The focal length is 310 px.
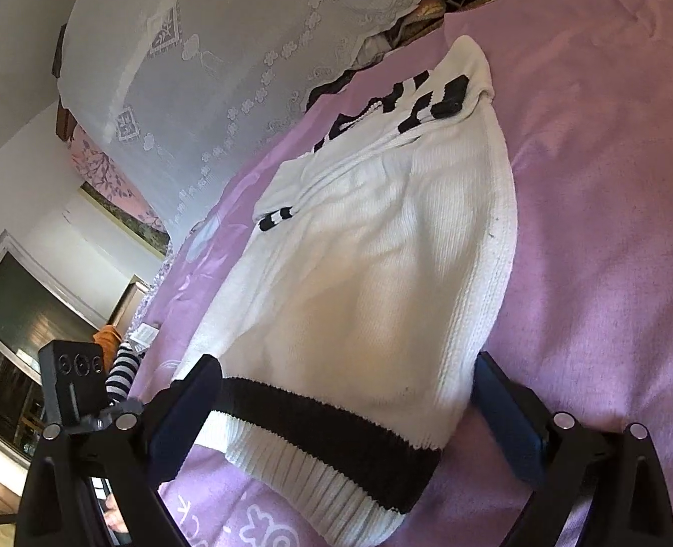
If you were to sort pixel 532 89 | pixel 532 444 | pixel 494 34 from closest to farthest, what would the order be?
pixel 532 444
pixel 532 89
pixel 494 34

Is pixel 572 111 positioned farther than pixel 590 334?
Yes

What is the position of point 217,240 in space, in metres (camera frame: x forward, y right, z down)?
(0.567, -0.232, -0.063)

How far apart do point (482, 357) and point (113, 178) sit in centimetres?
199.8

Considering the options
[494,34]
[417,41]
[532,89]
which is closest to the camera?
[532,89]

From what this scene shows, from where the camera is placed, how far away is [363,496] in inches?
3.71

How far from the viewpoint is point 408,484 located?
9.1 centimetres

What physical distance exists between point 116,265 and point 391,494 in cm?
207.0

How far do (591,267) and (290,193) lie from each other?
352 mm

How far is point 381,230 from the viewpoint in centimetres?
19.9

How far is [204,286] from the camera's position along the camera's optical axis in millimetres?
463

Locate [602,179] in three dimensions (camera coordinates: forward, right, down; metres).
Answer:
(0.095, 0.119, -0.042)

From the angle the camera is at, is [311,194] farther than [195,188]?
No

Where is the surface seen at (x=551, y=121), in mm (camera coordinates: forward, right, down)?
(134, 128, -91)

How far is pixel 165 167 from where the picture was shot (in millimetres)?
1038

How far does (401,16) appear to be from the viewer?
1.593 ft

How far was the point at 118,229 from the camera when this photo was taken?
1633mm

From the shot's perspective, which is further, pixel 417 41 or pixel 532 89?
pixel 417 41

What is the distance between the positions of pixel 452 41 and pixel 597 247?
0.394 meters

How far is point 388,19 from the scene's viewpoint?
50.2 centimetres

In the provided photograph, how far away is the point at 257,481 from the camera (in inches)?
5.44

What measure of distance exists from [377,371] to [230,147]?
100.9cm
